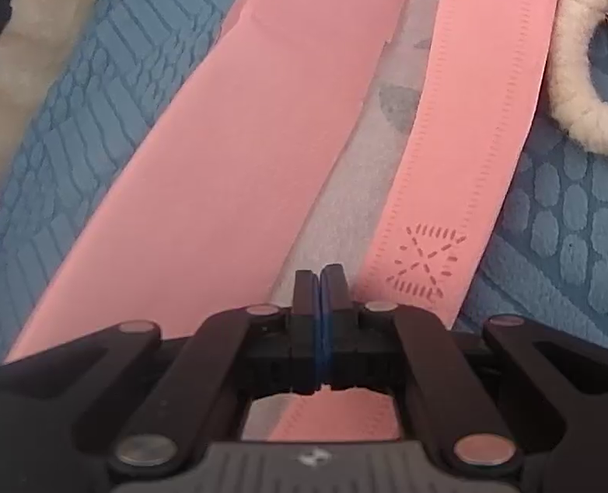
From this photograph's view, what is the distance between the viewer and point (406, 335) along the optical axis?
92 mm

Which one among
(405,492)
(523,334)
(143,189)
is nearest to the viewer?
(405,492)

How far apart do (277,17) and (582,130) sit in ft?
0.328

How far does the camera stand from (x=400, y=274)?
143 mm

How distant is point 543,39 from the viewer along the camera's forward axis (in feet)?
0.477

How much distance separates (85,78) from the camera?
0.309 meters

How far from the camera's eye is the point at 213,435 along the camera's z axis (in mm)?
69

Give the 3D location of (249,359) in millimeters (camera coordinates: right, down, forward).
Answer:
(-9, 18, 92)

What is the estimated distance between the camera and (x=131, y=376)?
0.079m

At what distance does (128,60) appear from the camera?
294mm

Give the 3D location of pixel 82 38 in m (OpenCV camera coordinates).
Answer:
(-0.142, -0.128, 0.330)

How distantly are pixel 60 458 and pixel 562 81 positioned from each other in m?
0.151

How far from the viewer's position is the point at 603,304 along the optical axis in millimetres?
139

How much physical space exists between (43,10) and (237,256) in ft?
0.847

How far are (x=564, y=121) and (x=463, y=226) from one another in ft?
0.151

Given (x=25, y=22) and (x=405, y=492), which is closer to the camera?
(x=405, y=492)

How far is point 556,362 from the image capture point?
0.081m

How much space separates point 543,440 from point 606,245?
95 mm

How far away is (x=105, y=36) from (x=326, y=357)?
0.939 feet

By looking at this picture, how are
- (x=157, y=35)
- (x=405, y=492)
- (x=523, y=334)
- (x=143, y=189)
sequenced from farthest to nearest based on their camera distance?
(x=157, y=35) → (x=143, y=189) → (x=523, y=334) → (x=405, y=492)

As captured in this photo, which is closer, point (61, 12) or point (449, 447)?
point (449, 447)

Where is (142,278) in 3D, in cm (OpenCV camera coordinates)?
(-4.5, 1.0, 15.7)

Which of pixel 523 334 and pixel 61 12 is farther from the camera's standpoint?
pixel 61 12
